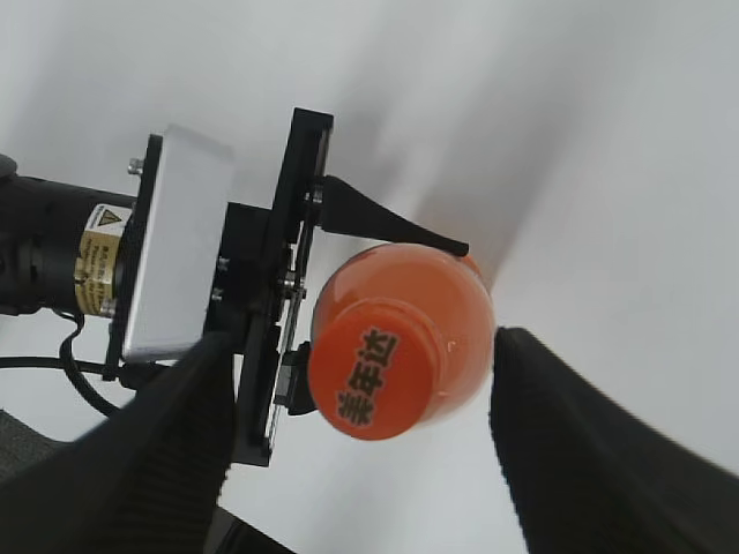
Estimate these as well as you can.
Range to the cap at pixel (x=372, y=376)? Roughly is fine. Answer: 13 cm
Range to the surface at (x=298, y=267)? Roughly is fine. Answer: 24 cm
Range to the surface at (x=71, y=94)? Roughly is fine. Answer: 41 cm
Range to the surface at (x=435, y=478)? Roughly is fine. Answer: 36 cm
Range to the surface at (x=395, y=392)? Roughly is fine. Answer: 13 cm
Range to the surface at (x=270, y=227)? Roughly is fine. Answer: 24 cm
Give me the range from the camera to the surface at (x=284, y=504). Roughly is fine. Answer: 38 cm
